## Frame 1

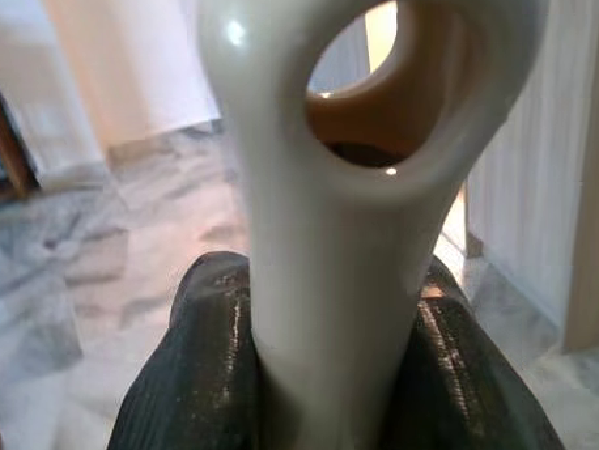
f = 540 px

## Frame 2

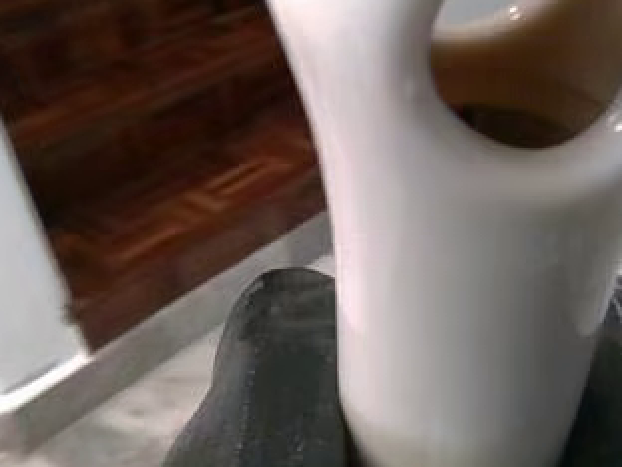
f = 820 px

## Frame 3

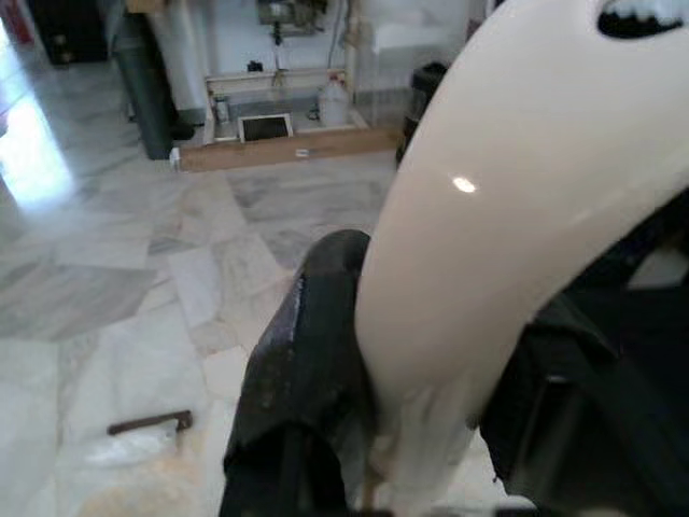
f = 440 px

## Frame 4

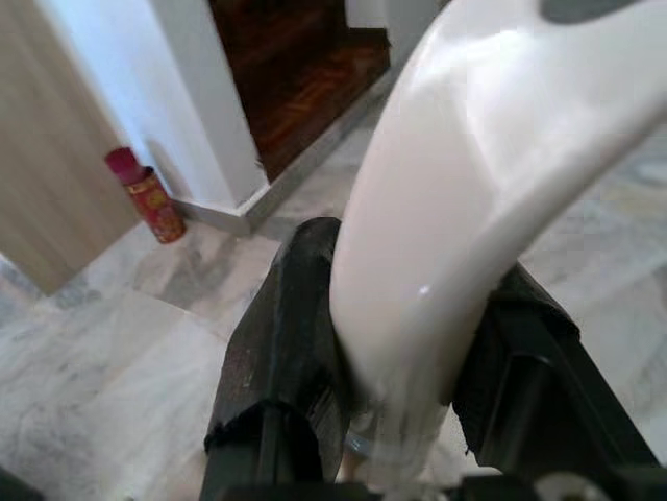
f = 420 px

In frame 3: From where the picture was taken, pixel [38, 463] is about 83.6 centimetres away.
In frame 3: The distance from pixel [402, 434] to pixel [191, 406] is 97.0 centimetres.
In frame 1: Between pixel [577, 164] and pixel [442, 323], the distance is 91.5 centimetres.
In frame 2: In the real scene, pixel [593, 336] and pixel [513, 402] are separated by 0.8 centimetres, point to point.
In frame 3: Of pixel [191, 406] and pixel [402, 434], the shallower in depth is pixel [402, 434].
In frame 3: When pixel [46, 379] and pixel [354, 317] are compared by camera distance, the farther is pixel [46, 379].
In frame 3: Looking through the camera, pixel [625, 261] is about 91.1 centimetres away.
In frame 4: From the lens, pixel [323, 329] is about 6.1 centimetres away.
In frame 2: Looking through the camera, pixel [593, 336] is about 6.1 centimetres away.
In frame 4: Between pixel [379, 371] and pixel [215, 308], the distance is 106.5 centimetres.
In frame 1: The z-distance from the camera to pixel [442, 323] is 7.3 centimetres.
